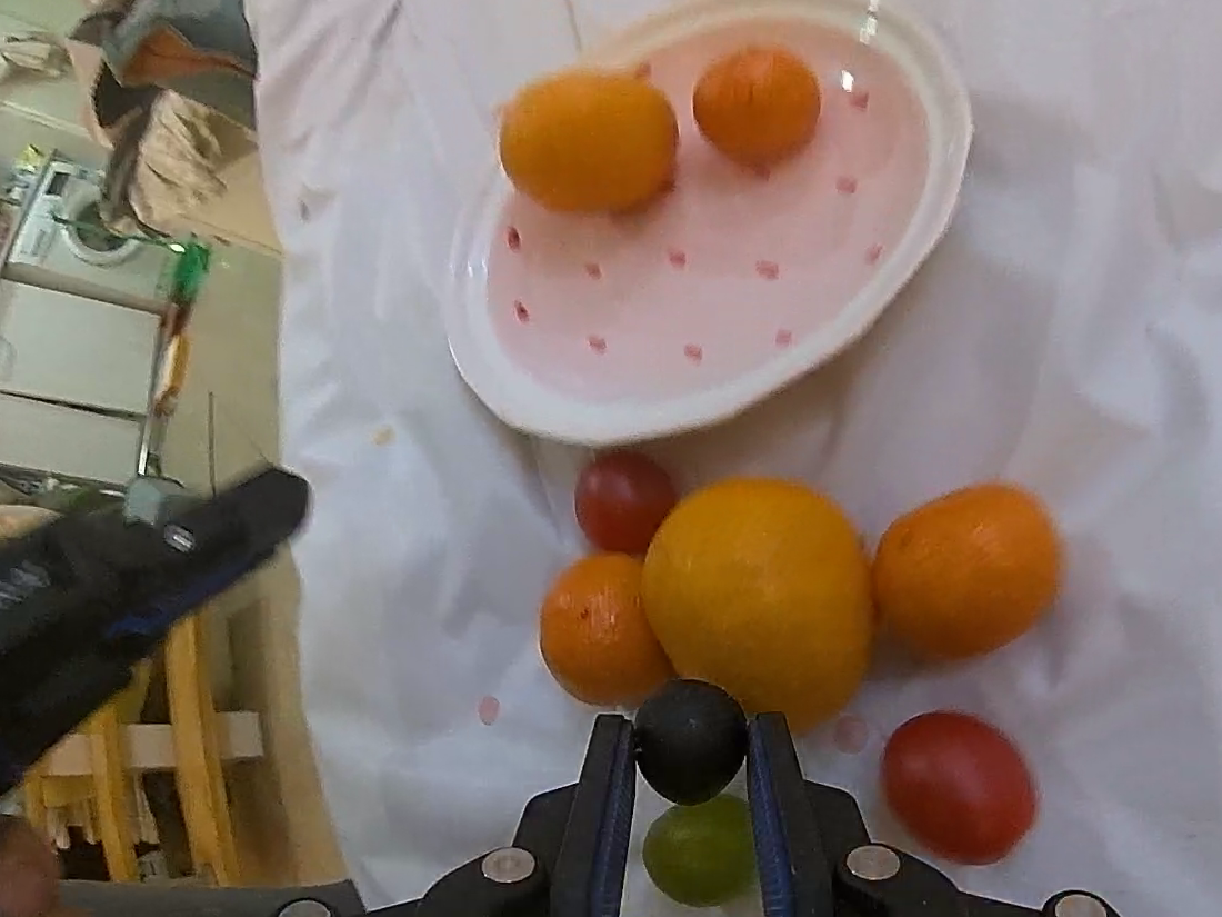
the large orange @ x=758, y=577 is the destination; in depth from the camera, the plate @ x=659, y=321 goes closer
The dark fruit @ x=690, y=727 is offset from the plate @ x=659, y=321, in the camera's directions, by 1.1 cm right, 11.2 cm down and 10.0 cm back.
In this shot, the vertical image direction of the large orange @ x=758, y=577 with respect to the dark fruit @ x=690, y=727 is up.
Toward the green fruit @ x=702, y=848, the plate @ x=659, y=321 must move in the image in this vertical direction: down.
